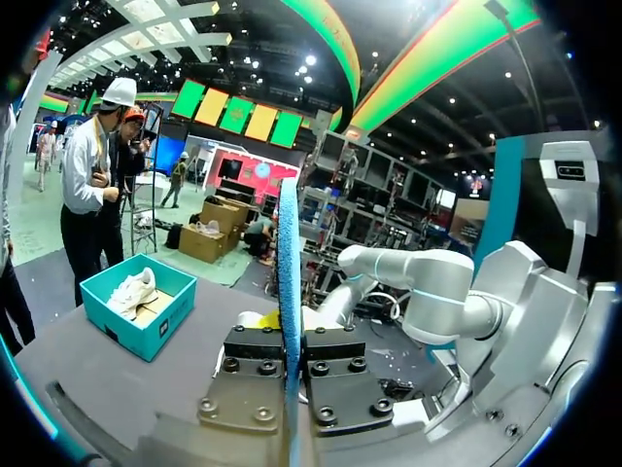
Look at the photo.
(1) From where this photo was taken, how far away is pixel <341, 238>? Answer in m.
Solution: approximately 2.39 meters
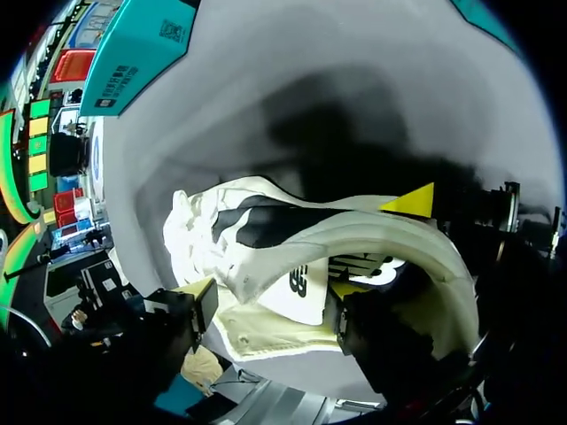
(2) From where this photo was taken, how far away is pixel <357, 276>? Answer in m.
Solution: approximately 0.12 meters
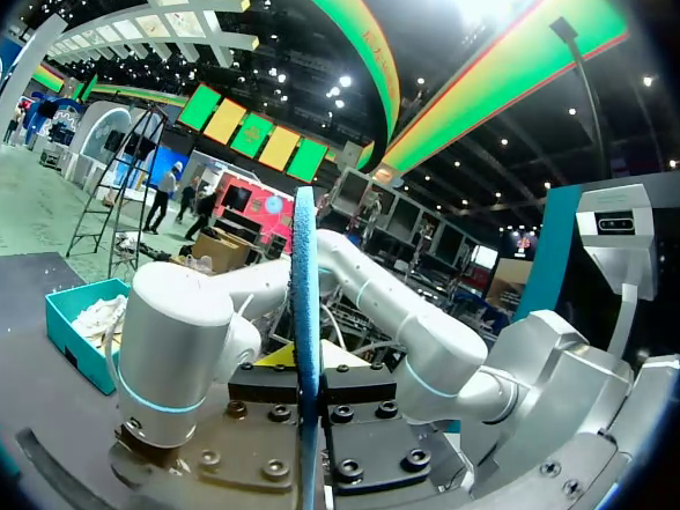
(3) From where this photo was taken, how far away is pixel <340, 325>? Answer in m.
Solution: approximately 2.42 meters
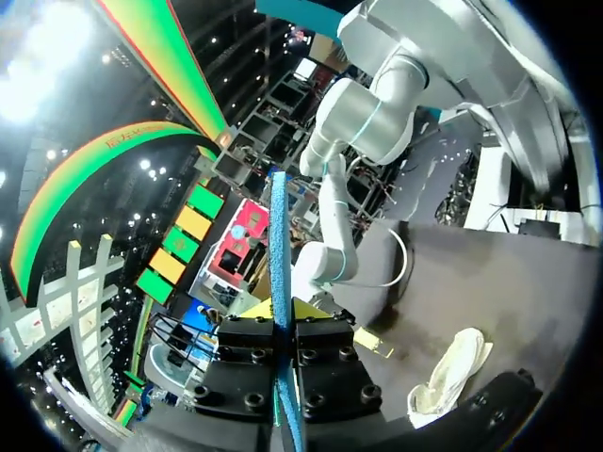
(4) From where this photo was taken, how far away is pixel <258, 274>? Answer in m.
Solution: approximately 3.58 meters
